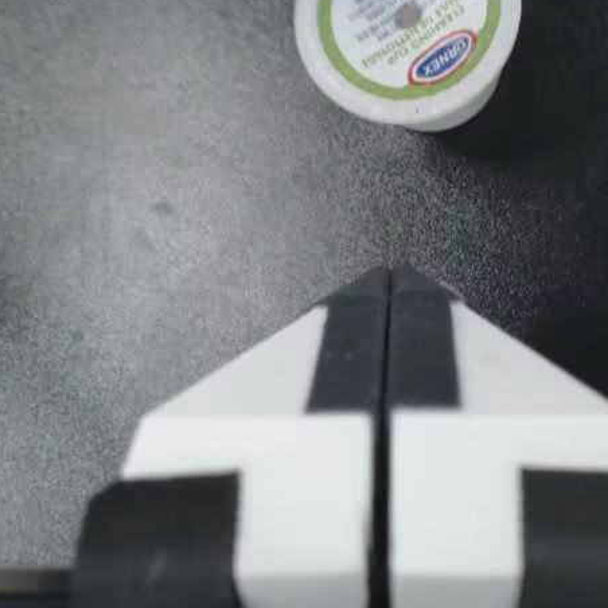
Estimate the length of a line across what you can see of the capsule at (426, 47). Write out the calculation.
Physical span ≈ 5.0 cm
Endpoints: (297, 47), (513, 47)
Span in pixels = 513 - 297 = 216 px
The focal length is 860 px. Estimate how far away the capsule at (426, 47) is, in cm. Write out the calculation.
Distance = focal length × physical span / span in pixels = 860 × 5.0 / 216 = 19.9 cm
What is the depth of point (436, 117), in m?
0.196
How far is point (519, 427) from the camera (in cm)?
7.0
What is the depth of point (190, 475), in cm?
6.6
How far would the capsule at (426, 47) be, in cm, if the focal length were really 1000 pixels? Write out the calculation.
Distance = focal length × physical span / span in pixels = 1000 × 5.0 / 216 = 23.1 cm
